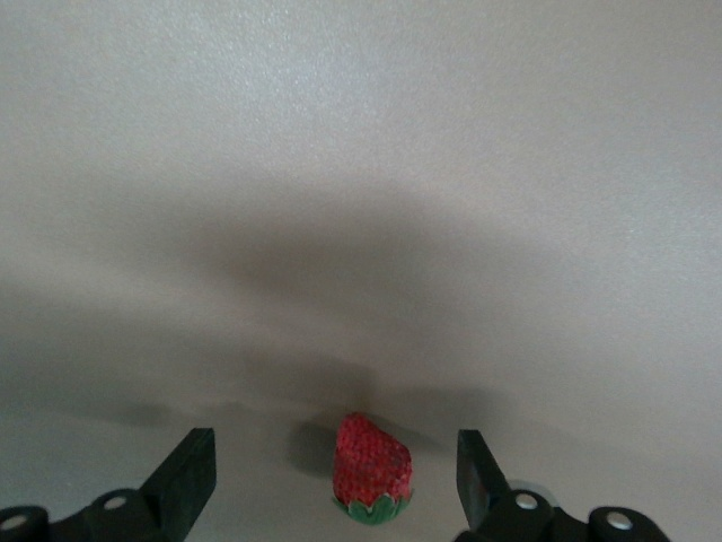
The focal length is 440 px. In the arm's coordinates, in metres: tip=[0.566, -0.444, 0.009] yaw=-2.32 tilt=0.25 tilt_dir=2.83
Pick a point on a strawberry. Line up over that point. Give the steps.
Strawberry: at (372, 463)
Spot straight below the gripper: (337, 441)
Error right in the picture ≈ 0.012 m
Error up in the picture ≈ 0.007 m, ignoring height (the point only appears below the landing spot because of the viewpoint)
Picture right, in the arm's axes = (cos(yaw), sin(yaw)) = (cos(-2.32), sin(-2.32)) = (-0.681, -0.732)
Picture up, in the arm's axes = (-sin(yaw), cos(yaw)) = (0.732, -0.681)
Move = error right × picture right + error up × picture up = 0.012 × (-0.681, -0.732) + 0.007 × (0.732, -0.681) = (-0.003, -0.014) m
Goal = tip + move = (0.566, -0.444) + (-0.003, -0.014) = (0.563, -0.458) m
Distance to move = √((-0.003)² + (-0.014)²) = 0.014 m
Already lined up (within 0.02 m)? 0.014 < 0.02, so yes
